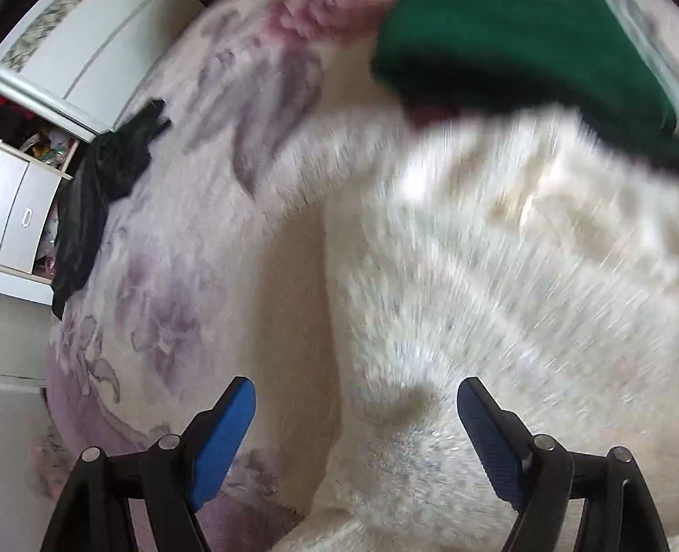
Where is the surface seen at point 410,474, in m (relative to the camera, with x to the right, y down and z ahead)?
(0.036, 0.101, 0.128)

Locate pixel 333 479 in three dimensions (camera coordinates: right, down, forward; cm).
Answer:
(-0.4, 11.7, 14.6)

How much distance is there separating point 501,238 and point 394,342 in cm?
7.7

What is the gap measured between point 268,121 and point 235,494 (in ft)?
1.215

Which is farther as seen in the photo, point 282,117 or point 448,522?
point 282,117

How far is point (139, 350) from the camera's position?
0.289 m

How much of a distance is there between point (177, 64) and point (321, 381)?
78.1 centimetres

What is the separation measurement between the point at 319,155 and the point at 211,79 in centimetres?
34.5

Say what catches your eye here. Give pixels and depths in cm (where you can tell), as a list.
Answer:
- green garment (524, 44)
- cream sweater (500, 307): 13.5 cm

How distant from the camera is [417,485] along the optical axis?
0.126 meters

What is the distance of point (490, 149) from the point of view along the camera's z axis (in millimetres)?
145

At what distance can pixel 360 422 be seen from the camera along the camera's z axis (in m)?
0.140

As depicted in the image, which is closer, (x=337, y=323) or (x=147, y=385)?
(x=337, y=323)

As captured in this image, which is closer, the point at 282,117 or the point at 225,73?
the point at 282,117

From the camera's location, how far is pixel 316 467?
18.5cm

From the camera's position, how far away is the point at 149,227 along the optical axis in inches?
13.48

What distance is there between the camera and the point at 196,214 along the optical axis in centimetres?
30.0

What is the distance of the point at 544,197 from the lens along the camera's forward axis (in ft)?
0.450
